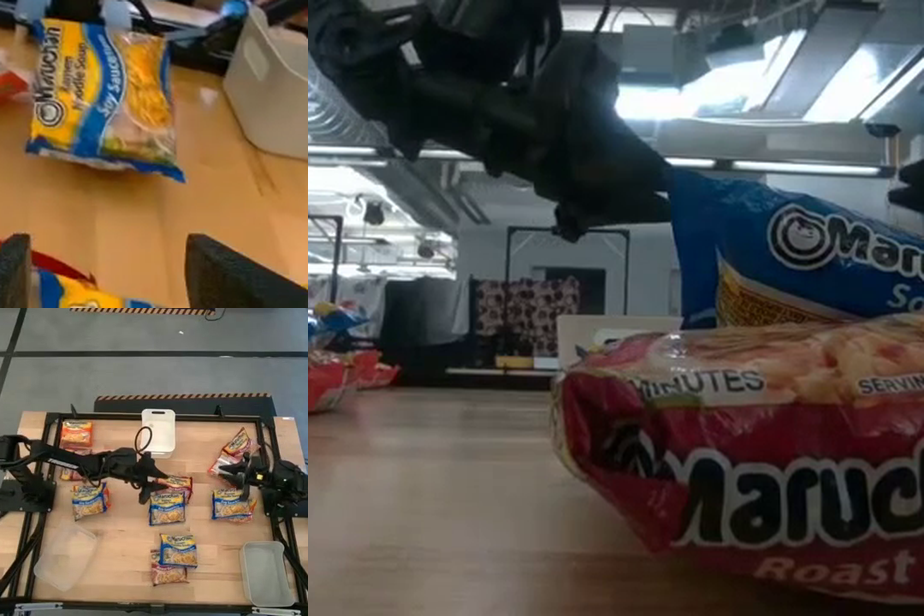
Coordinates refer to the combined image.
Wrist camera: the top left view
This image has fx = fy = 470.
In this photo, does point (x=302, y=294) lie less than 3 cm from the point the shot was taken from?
No.

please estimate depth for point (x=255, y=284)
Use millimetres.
82 mm.

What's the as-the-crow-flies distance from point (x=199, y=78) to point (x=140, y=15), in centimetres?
9.7 cm.

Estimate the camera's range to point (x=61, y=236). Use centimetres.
29.7 cm.

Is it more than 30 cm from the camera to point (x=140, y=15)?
Yes.

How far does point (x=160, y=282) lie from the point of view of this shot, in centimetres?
29.9 cm.

